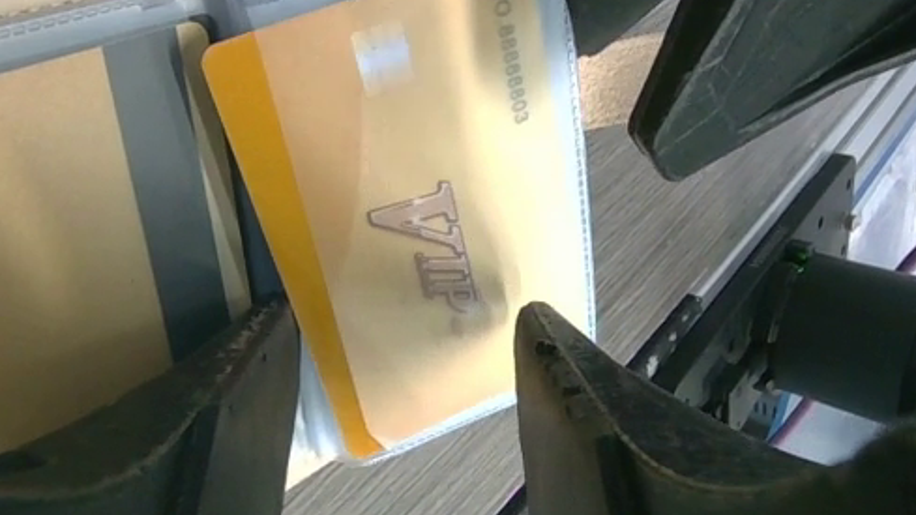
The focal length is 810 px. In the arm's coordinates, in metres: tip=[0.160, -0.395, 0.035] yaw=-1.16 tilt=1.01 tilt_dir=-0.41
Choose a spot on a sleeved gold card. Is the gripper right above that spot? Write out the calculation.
Sleeved gold card: at (428, 193)
Going straight down, the gripper lands at: (402, 313)
Error right in the image ≈ 0.000 m
Error up in the image ≈ 0.024 m
Image right, in the arm's axes = (cos(yaw), sin(yaw)) = (cos(-1.16), sin(-1.16)) = (0.399, -0.917)
Image up, in the arm's axes = (-sin(yaw), cos(yaw)) = (0.917, 0.399)
Move = error right × image right + error up × image up = 0.000 × (0.399, -0.917) + 0.024 × (0.917, 0.399) = (0.022, 0.010) m
New position = tip + move = (0.160, -0.395) + (0.022, 0.010) = (0.182, -0.385) m
Length of the move = √(0.022² + 0.010²) = 0.024 m
Lined up (within 0.02 m)? 0.024 ≥ 0.02, so no
